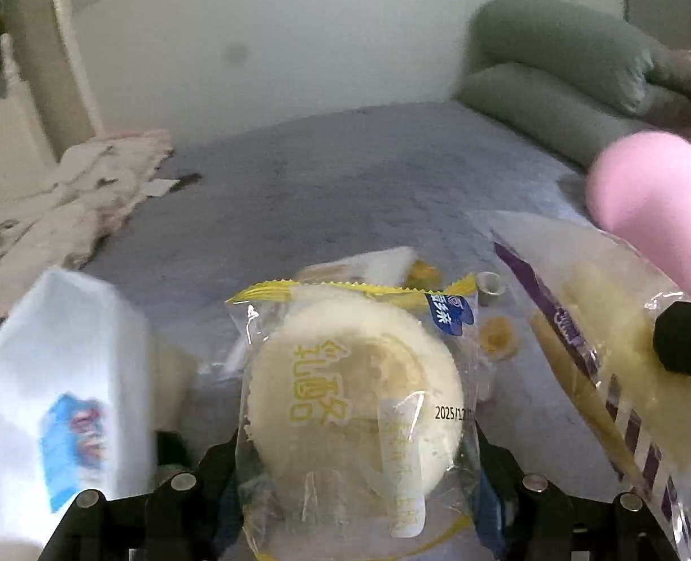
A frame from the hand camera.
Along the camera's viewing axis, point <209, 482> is 7.2 cm out.
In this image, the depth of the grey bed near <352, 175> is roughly 62.0 cm.
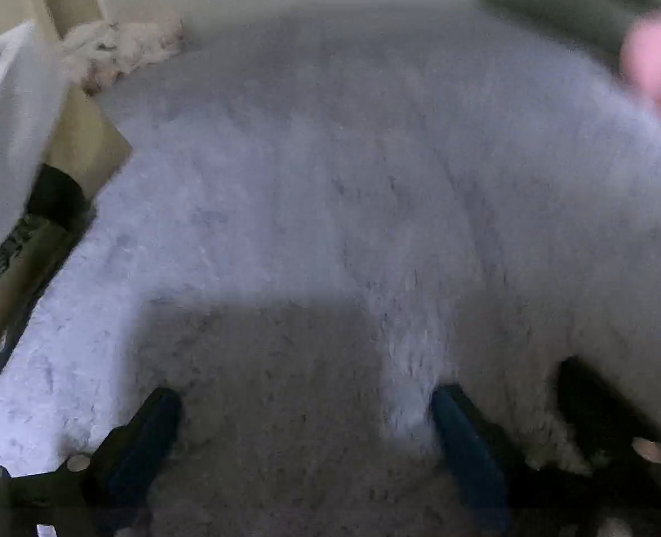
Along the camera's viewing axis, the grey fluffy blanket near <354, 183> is 15.5 cm out.
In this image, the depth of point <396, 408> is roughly 9.0 cm.
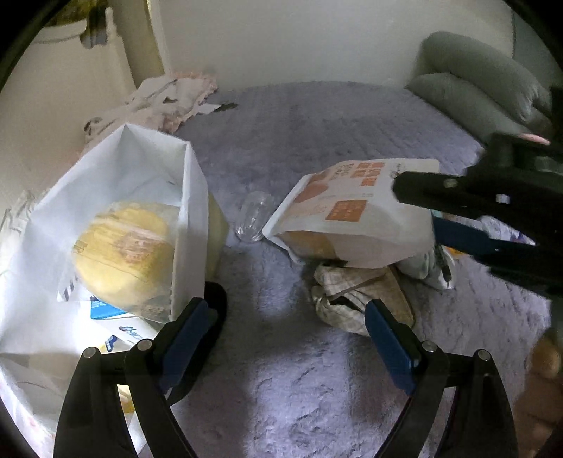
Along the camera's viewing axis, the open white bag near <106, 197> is 19.1 cm out.
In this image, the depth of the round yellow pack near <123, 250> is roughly 12.1 cm.
